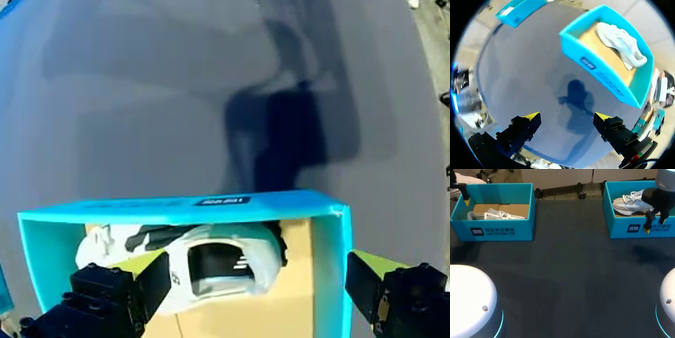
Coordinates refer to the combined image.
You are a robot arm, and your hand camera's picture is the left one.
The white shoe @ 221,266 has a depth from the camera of 23.4 cm.
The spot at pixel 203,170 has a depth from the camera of 33.9 cm.
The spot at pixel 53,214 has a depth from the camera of 22.0 cm.
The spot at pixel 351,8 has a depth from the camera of 30.5 cm.
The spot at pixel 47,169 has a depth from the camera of 38.7 cm.
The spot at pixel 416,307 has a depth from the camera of 5.0 cm.
